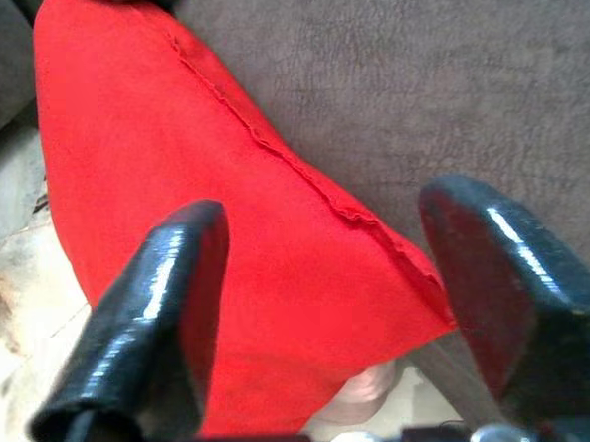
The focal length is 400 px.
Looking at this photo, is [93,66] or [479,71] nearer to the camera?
[479,71]

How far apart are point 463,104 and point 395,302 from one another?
0.275 ft

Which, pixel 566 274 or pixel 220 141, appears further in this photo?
pixel 220 141

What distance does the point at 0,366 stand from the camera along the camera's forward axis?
0.77m

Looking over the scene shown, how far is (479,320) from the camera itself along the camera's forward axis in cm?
7.8

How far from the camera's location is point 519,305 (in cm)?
6.4

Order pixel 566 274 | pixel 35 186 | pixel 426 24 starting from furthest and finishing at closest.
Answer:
pixel 35 186
pixel 426 24
pixel 566 274

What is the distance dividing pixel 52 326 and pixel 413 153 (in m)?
0.82

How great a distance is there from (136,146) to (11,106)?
0.81 m

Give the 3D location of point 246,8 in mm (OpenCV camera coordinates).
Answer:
(-29, -127, 236)

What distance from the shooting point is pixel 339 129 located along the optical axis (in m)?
0.19

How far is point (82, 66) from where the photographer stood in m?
0.26

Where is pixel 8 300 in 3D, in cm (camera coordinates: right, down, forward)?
(-60.1, 16.7, 81.8)

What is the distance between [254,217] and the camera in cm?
17.3

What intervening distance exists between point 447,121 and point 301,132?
2.71 inches

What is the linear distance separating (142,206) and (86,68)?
121 mm

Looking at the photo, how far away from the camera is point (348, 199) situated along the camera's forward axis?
0.569ft

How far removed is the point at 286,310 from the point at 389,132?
3.51 inches

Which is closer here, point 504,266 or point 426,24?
point 504,266

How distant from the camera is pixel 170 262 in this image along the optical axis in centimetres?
6.5

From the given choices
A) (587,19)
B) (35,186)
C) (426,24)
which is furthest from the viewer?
(35,186)

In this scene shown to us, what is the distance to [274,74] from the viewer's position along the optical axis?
214mm

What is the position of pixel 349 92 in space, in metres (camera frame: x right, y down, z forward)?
(0.025, -0.061, 0.189)
